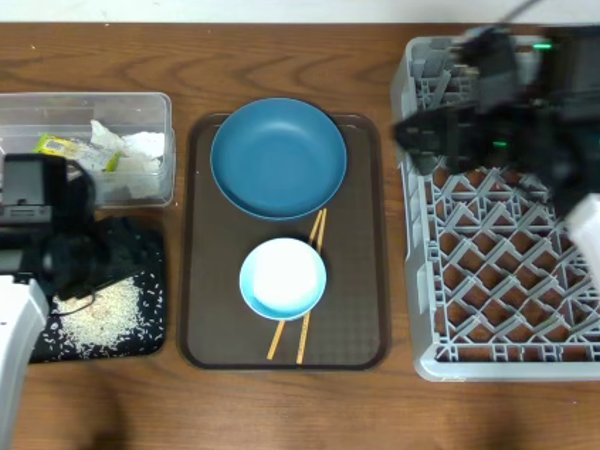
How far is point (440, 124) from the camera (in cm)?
62.1
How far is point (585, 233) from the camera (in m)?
0.475
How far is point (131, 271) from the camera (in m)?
0.685
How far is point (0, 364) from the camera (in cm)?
46.7
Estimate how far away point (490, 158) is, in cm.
61.3
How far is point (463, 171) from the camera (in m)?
0.635
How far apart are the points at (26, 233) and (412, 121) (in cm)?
37.5
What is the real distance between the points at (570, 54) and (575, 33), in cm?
1.6
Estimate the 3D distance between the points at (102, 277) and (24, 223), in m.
0.131
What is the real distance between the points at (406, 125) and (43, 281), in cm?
38.2
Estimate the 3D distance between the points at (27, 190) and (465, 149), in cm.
41.5
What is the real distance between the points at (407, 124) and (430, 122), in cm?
3.0
